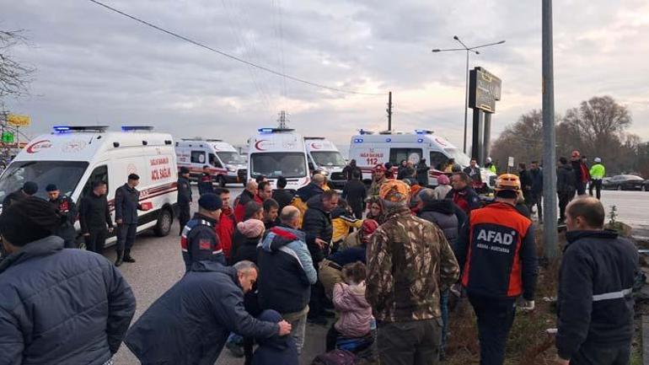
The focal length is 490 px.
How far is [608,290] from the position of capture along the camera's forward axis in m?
2.91

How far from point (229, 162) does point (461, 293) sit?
2216 cm

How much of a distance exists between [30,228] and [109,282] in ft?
1.64

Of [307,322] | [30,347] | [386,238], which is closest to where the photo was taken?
[30,347]

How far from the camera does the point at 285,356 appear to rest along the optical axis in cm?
384

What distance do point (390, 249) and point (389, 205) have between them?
32 cm

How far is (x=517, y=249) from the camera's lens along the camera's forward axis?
149 inches

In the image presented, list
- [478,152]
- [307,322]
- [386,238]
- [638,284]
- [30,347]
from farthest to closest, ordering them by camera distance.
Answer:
[478,152] → [307,322] → [638,284] → [386,238] → [30,347]

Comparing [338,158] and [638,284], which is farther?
[338,158]

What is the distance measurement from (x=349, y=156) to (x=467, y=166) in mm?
5825

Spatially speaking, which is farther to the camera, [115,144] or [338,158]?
[338,158]

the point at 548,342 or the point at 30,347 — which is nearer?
the point at 30,347

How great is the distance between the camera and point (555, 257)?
26.3 ft

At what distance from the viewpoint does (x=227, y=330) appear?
3.29m

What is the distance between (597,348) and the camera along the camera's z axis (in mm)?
2947

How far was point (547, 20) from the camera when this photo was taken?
8.02 m

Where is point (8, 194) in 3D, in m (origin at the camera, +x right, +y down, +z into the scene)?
(-5.62, 0.21, 8.73)

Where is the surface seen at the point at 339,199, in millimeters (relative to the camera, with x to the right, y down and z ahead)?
(212, 242, 7039)

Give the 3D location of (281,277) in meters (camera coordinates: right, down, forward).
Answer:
(-0.39, 0.87, 4.46)

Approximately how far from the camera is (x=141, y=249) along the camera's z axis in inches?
428

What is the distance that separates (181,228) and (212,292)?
945 cm

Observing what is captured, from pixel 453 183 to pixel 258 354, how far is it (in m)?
4.70

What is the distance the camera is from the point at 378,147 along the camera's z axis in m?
22.3
